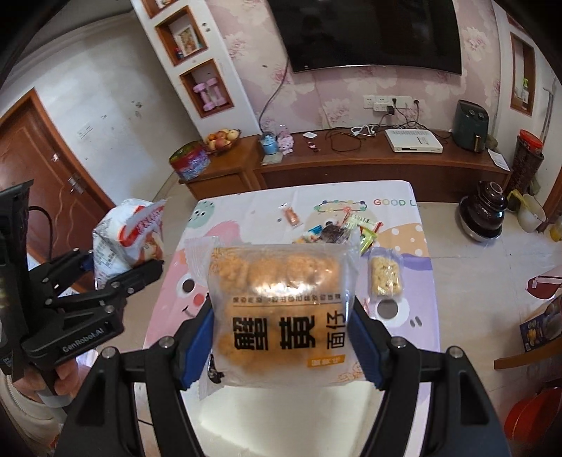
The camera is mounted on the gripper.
Prompt: What is the depth value of the spot at (441, 133)? Round it.
Response: 1.02 meters.

Prompt: How far back from the lens is the spot at (173, 310)? Round it.
Response: 0.47 meters.

Prompt: Distance of the spot at (131, 130) from the lens? Round it.
Response: 1.67 meters.

